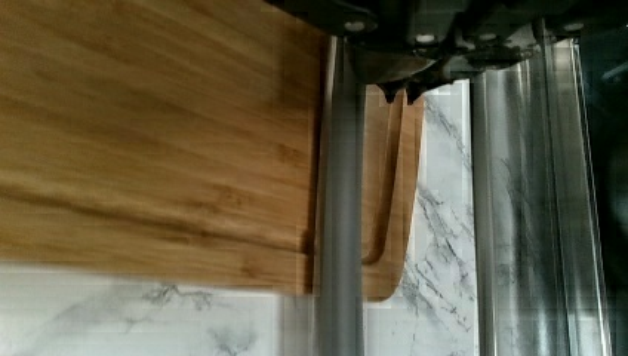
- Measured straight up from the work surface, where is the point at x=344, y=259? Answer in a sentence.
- Its height is 3.6 cm.
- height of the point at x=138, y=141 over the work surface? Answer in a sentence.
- Its height is 1.9 cm.
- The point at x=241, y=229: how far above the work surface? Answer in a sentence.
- It's 1.9 cm up.
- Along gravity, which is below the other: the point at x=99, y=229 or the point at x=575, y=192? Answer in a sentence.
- It's the point at x=99, y=229.
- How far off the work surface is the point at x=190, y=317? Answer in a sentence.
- It's 0.0 cm up.
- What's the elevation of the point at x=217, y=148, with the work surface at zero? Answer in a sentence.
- Its height is 1.9 cm.
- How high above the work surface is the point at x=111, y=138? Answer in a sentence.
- Its height is 1.9 cm.
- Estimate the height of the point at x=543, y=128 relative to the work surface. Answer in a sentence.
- It's 3.2 cm up.
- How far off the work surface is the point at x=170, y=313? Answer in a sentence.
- It's 0.0 cm up.
